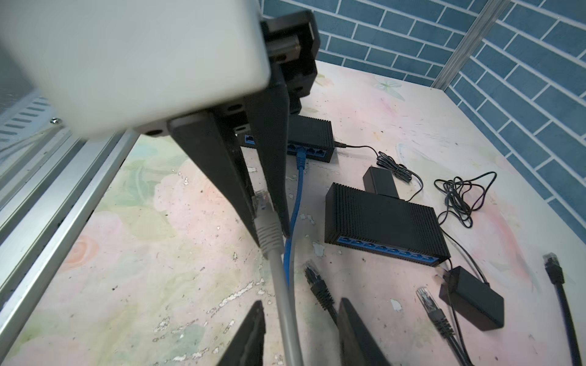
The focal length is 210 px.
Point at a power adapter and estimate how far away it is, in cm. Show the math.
Location: (479, 304)
Edge pixels: (462, 315), (487, 284)
Span in the image = sqrt((487 - 462)**2 + (315 - 284)**2) = 40 px
Physical span ~ 4.3 cm
Depth = focal length * physical span / span in the image = 210 * 4.3 / 40 = 22.6 cm
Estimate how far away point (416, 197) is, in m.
0.325
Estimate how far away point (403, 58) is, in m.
0.634
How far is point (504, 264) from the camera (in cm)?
28.5
